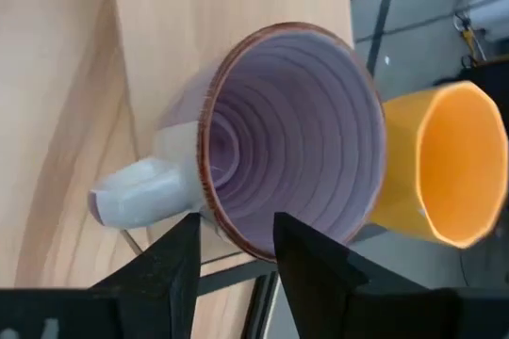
[request] If the image were rotated 180 degrees, which side would the handle be on, right or left?
(A) left (B) right
[reply] B
[request] If the gripper were lined up over the orange-yellow mug but meant to reach the handle, which way should it shift in the image, right or left?
(A) left (B) right
[reply] A
[request] Which side of centre would the orange-yellow mug appear on in a copy of this photo wrongly mirrored left-to-right twice, left or right?
(A) left (B) right
[reply] B
[request] Would the orange-yellow mug need a longer hook than the handle to pull it in to the camera?
(A) yes (B) no
[reply] A
[request] Is the sign of range_to(the handle) minus range_to(the orange-yellow mug) positive or negative?
(A) negative (B) positive
[reply] A
